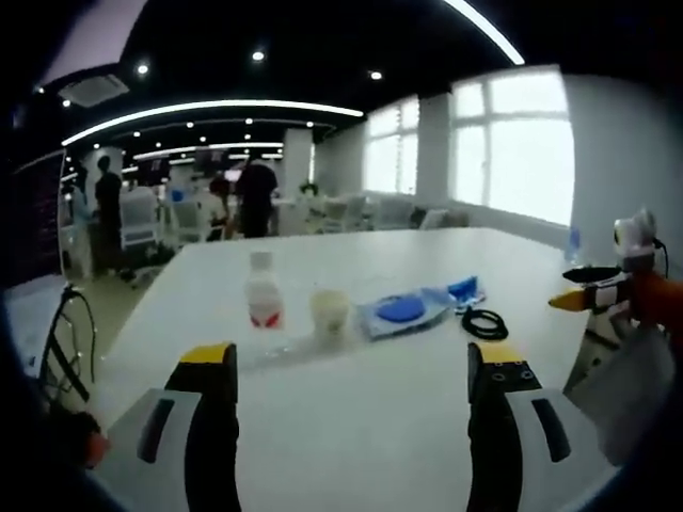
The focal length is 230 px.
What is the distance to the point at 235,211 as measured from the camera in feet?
9.06

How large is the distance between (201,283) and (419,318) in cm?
57.5

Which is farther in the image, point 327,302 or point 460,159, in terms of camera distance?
point 460,159

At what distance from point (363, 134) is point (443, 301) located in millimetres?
4780

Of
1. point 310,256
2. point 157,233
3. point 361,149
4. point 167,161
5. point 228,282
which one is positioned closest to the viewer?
point 228,282

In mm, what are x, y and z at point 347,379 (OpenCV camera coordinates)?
(-5, 187, 289)

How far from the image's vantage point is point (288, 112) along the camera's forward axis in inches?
175.01

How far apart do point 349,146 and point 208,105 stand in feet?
10.97

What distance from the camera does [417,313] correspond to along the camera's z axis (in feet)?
1.44

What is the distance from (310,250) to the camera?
0.91 metres

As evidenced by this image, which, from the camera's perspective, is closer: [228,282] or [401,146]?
[228,282]

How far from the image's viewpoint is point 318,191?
11.764ft

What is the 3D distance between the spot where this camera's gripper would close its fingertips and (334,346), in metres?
0.27

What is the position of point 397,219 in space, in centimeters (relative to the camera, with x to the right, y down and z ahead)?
(60.0, -38.7, 285.6)

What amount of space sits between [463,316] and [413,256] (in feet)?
1.51

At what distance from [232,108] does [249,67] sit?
1.72 meters

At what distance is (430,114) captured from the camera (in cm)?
282.4

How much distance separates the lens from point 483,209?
233.5 cm

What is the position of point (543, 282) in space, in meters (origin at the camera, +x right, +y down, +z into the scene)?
(0.737, 0.126, 0.625)

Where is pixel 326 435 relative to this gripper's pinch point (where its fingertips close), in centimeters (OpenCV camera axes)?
(-2.6, 16.3, 6.9)

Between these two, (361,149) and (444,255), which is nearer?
(444,255)

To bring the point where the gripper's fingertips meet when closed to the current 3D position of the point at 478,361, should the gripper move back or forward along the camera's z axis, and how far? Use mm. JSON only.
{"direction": "back", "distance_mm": 43}

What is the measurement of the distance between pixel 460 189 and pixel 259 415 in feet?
9.93

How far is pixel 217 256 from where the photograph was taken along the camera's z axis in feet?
2.51

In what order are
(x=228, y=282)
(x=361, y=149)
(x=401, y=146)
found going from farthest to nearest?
1. (x=361, y=149)
2. (x=401, y=146)
3. (x=228, y=282)

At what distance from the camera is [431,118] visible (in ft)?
9.25

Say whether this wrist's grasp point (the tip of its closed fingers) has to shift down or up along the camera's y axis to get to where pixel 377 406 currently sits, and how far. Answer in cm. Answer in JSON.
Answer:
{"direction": "down", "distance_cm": 15.3}
